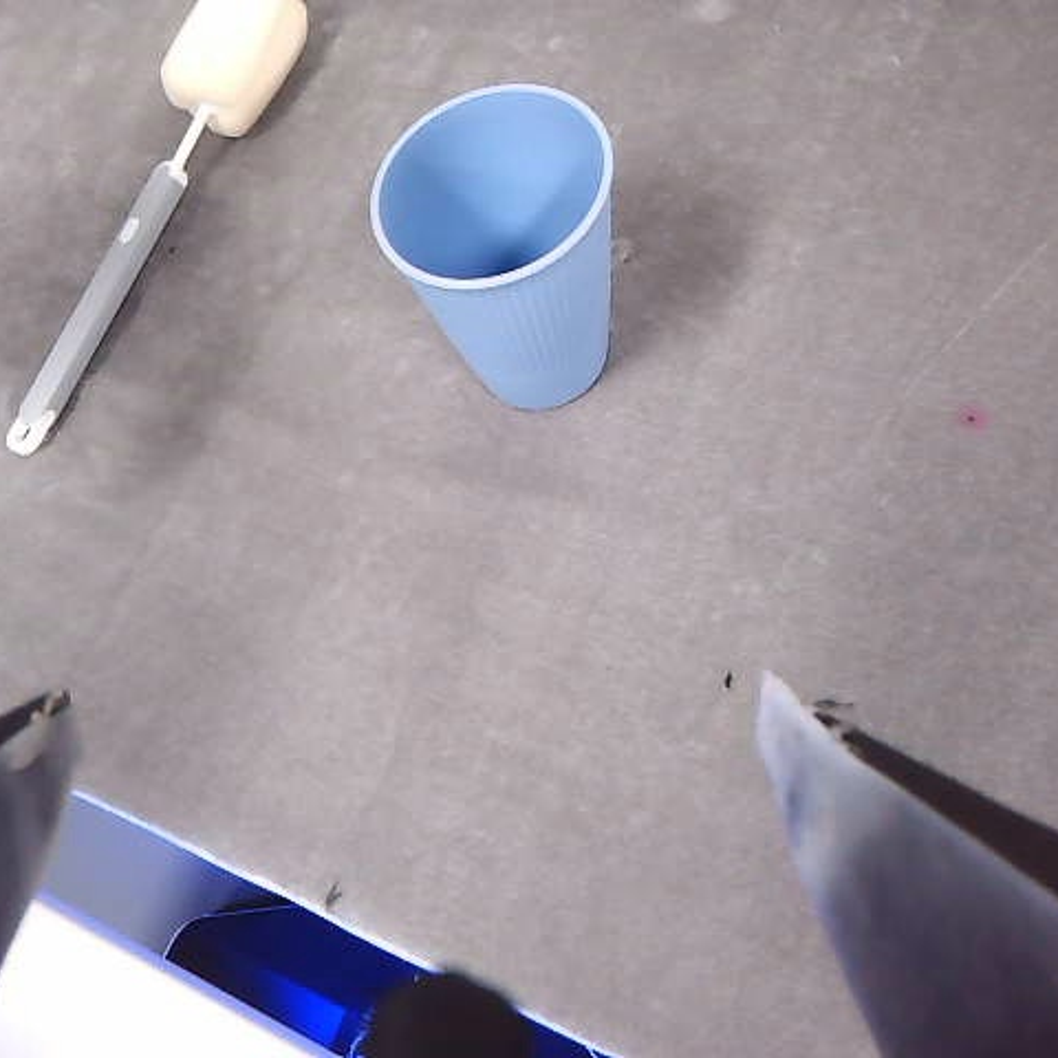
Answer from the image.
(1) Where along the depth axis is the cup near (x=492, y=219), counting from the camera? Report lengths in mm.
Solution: About 390 millimetres.
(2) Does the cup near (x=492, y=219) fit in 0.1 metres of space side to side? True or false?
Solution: True
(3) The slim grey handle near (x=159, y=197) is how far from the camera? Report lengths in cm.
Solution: The depth is 49.8 centimetres.
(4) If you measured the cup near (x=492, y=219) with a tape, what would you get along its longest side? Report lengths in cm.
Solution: I'd put the cup near (x=492, y=219) at 10.9 centimetres.
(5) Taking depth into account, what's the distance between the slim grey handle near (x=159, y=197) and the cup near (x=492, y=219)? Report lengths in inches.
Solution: 7.8 inches
